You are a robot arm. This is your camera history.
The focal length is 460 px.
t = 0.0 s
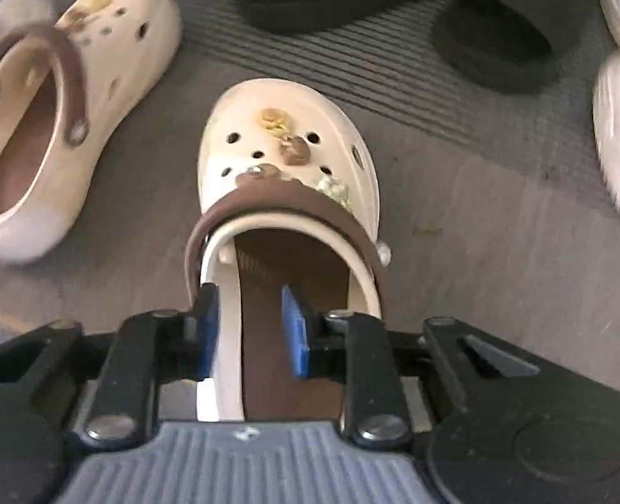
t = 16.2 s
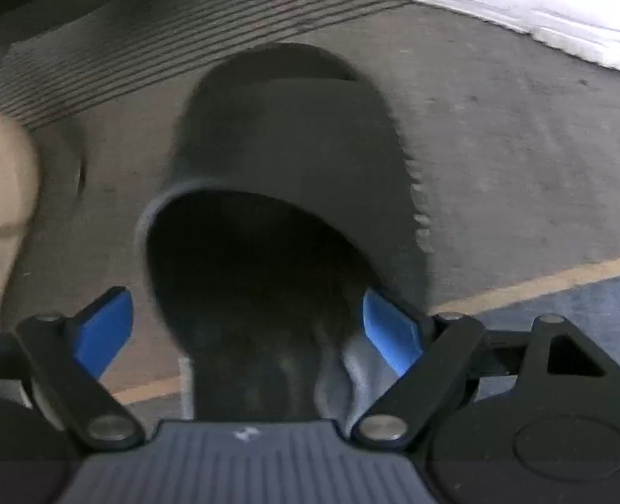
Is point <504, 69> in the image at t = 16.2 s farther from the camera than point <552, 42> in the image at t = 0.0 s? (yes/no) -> no
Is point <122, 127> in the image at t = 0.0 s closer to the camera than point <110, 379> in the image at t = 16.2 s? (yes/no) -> no
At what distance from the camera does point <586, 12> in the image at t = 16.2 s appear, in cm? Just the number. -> 18.0
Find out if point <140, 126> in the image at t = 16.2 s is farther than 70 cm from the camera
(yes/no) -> no
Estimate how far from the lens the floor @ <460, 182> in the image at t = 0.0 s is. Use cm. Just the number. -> 32.2
